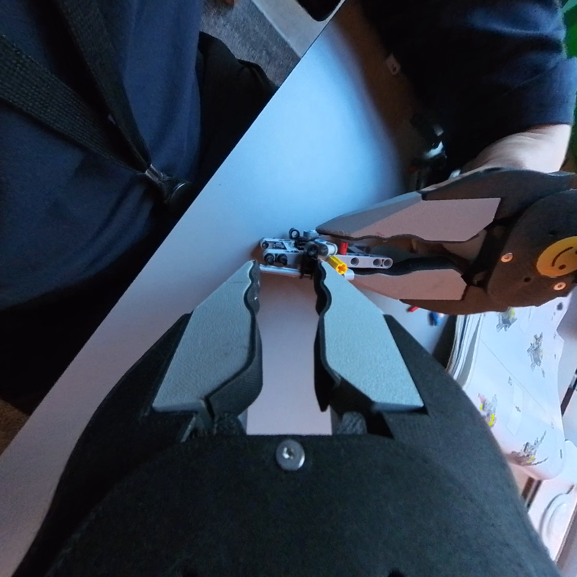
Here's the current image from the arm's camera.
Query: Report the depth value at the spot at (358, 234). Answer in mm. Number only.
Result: 151
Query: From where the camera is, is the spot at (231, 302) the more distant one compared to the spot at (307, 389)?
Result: no
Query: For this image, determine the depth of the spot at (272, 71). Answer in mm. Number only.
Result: 887
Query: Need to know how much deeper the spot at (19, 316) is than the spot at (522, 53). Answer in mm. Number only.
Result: 43
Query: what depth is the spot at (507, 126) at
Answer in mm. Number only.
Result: 183
